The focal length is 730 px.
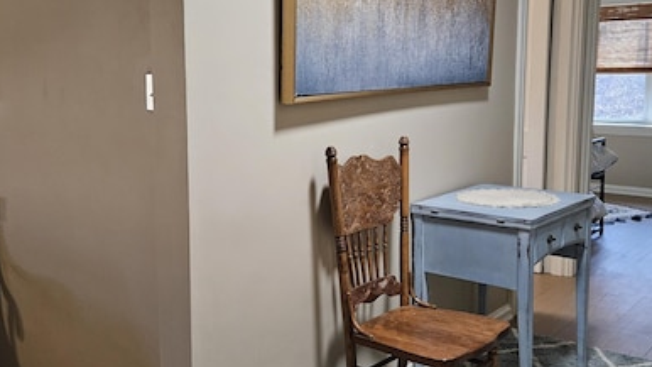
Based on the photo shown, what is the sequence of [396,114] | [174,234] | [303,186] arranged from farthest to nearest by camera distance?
[396,114] > [303,186] > [174,234]

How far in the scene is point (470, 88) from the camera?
3250mm

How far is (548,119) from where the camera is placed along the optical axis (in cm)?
432

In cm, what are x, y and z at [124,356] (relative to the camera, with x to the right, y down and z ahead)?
(-67, 57, 238)

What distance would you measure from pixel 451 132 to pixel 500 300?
41.6 inches

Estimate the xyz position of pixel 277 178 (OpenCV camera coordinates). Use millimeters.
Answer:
(-150, -16, 2241)

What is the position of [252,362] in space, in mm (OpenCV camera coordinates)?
(-226, 547, 2225)

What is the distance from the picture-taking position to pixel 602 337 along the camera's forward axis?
140 inches

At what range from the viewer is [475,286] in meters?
3.49

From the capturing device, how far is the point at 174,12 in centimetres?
187

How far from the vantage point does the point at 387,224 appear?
2621 millimetres

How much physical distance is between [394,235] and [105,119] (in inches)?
47.4

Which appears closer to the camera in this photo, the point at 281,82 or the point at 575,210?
the point at 281,82

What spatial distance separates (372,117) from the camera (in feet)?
8.69

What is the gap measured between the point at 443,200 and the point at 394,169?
0.39 meters

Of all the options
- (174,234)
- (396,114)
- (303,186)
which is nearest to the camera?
(174,234)

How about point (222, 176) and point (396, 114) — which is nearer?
point (222, 176)

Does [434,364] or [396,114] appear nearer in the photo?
[434,364]

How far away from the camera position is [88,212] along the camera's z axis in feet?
7.83

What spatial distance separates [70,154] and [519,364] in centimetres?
193

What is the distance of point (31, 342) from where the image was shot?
271cm

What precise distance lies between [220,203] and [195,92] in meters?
0.33

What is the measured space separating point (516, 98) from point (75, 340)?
7.69ft
